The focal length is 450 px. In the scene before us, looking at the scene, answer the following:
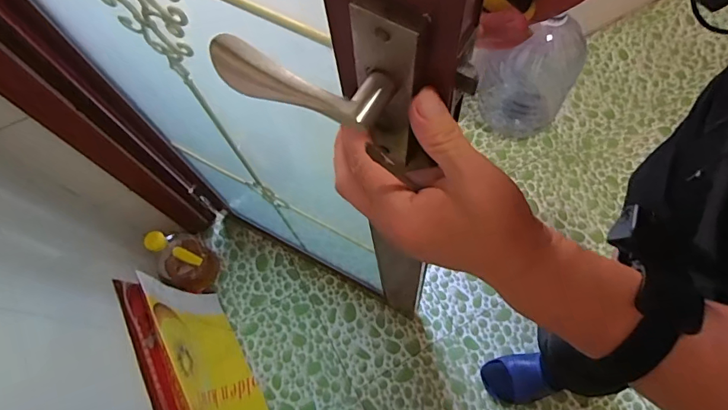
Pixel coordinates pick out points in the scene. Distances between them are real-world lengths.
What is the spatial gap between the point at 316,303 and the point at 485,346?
0.445m

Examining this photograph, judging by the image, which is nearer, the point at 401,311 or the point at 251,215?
the point at 401,311

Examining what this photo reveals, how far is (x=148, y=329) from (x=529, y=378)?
33.12 inches

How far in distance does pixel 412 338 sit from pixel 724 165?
85.2 cm

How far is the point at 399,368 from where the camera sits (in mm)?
1111

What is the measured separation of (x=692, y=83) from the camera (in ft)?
4.287

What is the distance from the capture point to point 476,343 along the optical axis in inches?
43.88

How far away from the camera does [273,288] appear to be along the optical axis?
1209 mm

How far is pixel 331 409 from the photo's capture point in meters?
1.093

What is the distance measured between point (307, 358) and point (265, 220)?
0.390 m

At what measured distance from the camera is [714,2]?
29.1 centimetres

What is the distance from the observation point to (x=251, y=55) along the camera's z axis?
273 millimetres

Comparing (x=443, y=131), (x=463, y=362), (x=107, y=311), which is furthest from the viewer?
(x=463, y=362)

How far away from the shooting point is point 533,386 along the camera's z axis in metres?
1.045

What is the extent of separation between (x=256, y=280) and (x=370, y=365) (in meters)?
0.375

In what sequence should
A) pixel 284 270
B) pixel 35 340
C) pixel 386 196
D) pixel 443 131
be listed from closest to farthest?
pixel 443 131, pixel 386 196, pixel 35 340, pixel 284 270

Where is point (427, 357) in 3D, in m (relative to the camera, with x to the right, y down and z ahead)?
(0.159, 0.379, 1.116)

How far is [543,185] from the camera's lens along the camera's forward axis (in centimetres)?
125.1

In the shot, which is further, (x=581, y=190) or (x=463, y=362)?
(x=581, y=190)

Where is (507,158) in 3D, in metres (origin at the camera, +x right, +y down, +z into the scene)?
(0.432, -0.141, 1.313)

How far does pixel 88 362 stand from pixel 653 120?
1507mm

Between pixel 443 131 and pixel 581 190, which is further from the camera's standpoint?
pixel 581 190

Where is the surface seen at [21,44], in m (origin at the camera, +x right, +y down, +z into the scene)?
(-0.500, -0.236, 0.679)
